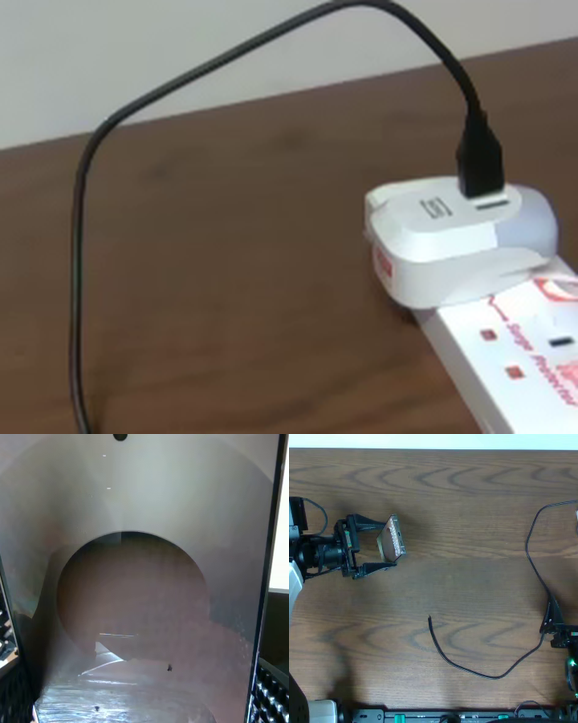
<question>I need the depth offset of the point at column 561, row 268 relative to the socket located at column 574, row 383, please.</question>
<answer>6.4 centimeters.</answer>
<question>What is the distance between the camera and the point at column 430, row 118?</question>
<answer>54.9 centimeters.</answer>
<question>Is the point at column 388, row 217 in excess of 20 centimeters from the lens?</question>
<answer>Yes.</answer>
<question>What's the camera's distance to the point at column 297, row 293?</question>
<answer>40.1 centimeters.</answer>
<question>What distance is the point at column 187, row 334 from the camera at?</question>
<answer>38.1 centimeters.</answer>
<question>The point at column 439, row 77 or the point at column 216, row 205: which one is nearer the camera?</question>
<answer>The point at column 216, row 205.</answer>
